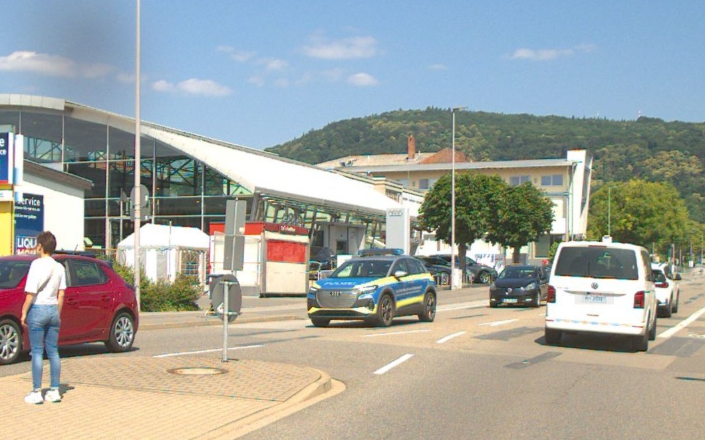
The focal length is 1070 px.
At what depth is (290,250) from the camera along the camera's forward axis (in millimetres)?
43597

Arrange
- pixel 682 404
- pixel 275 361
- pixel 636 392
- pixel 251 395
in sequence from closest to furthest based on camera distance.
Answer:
pixel 251 395 → pixel 682 404 → pixel 636 392 → pixel 275 361

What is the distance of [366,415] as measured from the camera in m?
10.7

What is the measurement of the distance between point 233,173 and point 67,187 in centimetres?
1013

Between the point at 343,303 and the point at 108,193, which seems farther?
the point at 108,193

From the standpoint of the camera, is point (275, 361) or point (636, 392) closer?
point (636, 392)

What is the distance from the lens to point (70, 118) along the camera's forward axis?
2341 inches

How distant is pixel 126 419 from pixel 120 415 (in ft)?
0.71

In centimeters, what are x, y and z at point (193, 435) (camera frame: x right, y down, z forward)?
(-139, 178, 921)

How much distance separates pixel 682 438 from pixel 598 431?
749 millimetres

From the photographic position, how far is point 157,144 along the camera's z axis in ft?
188

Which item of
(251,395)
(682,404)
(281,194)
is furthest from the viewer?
(281,194)

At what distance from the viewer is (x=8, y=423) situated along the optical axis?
30.8 feet

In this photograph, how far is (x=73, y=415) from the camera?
10.0 m

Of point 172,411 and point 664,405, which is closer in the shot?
point 172,411

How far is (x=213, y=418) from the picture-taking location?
393 inches

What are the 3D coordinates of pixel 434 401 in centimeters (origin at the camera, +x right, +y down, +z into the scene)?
(90, 191, 1183)

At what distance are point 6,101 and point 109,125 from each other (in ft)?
21.4

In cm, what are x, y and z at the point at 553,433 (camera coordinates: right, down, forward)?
(186, 188, 998)

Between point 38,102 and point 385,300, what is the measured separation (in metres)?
40.0

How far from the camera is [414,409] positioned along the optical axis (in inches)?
432

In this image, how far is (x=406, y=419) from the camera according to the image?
34.2ft

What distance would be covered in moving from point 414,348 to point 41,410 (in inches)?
366
